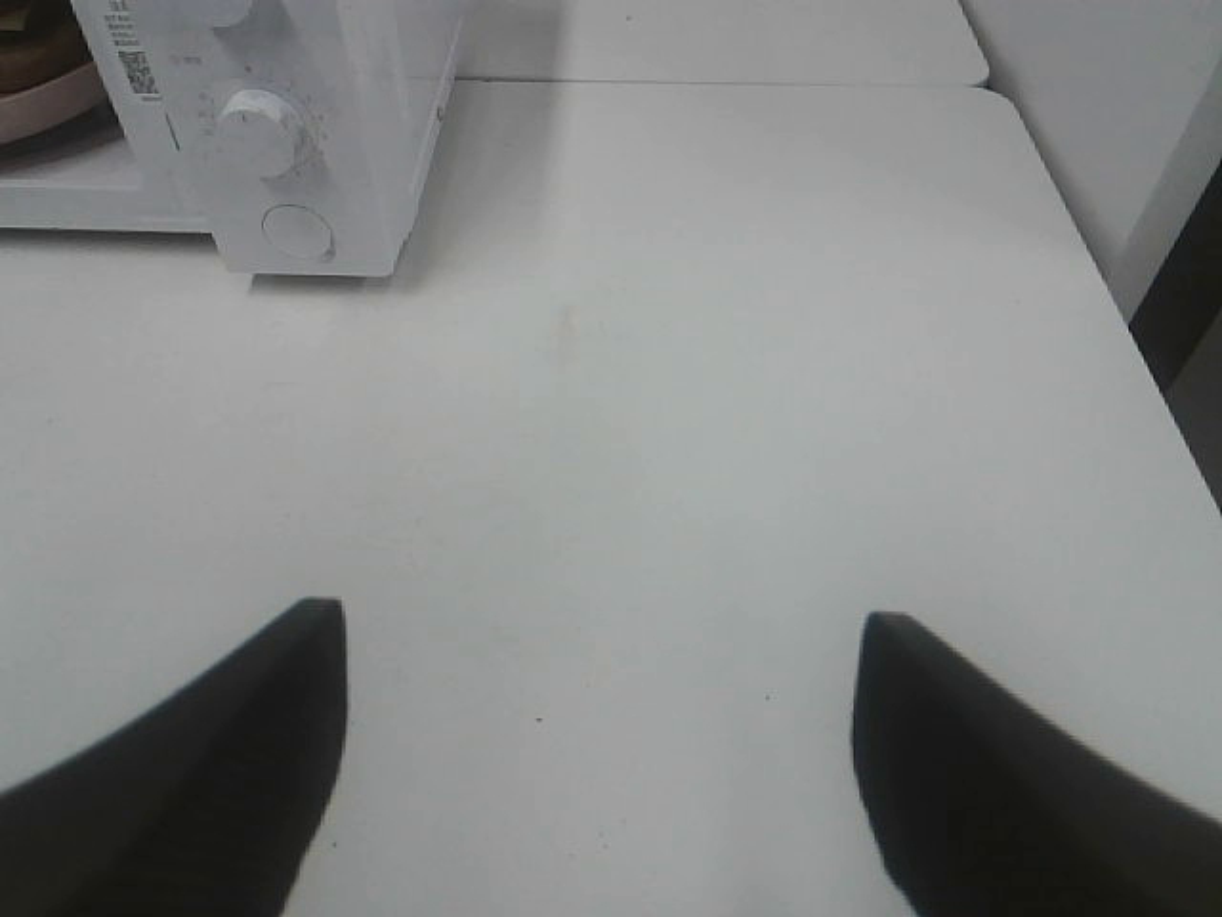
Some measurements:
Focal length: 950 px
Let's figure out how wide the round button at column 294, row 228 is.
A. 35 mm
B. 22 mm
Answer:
A
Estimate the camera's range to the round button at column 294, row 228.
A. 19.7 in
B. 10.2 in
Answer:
A
